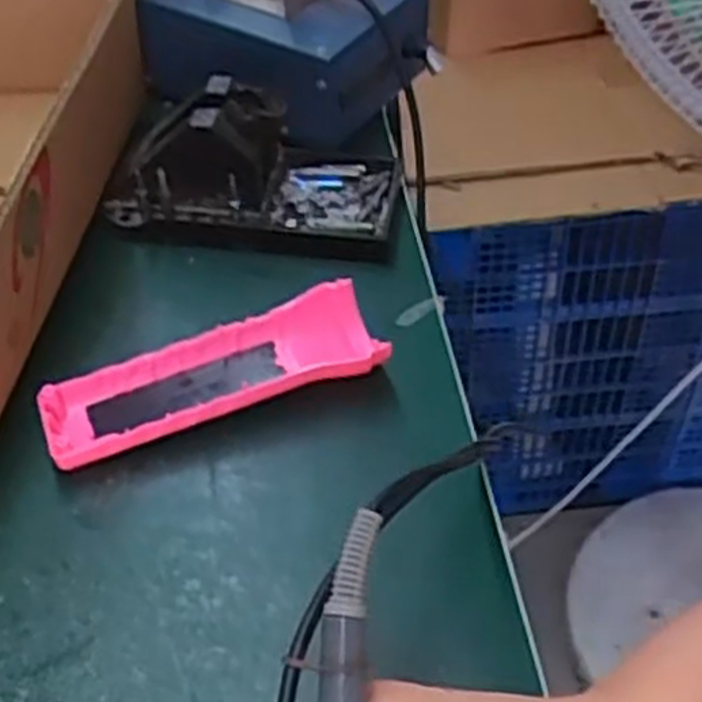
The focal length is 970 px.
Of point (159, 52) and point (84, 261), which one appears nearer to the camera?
point (84, 261)

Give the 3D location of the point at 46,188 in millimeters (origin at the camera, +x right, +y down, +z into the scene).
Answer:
(-140, -75, 445)

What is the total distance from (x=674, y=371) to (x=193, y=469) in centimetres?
80.5

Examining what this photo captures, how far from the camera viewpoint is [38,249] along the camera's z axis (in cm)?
44.4

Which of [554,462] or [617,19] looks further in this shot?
[554,462]

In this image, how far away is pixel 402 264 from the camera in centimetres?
51.6

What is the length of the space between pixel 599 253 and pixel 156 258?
0.562 m

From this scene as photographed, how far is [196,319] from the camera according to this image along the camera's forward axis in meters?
0.494

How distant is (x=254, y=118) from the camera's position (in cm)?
49.8

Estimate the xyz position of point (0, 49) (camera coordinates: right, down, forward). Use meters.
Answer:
(-0.213, -0.184, 0.588)

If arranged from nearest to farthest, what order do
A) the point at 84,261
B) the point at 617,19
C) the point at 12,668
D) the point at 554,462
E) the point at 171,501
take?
1. the point at 12,668
2. the point at 171,501
3. the point at 84,261
4. the point at 617,19
5. the point at 554,462

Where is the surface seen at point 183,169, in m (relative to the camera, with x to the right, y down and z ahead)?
(-0.087, -0.095, 0.505)

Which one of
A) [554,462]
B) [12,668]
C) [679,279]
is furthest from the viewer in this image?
[554,462]

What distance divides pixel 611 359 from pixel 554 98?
0.291 meters

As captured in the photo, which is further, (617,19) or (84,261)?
(617,19)

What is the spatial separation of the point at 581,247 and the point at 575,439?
324 mm

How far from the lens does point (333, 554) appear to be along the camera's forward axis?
410 millimetres

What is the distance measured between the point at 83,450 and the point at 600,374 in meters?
0.788

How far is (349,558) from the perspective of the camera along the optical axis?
289 mm

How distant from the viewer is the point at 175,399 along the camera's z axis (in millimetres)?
450

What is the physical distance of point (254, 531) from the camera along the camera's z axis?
405 millimetres

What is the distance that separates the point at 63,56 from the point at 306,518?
1.107 ft

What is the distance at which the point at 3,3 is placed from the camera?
56.5 centimetres
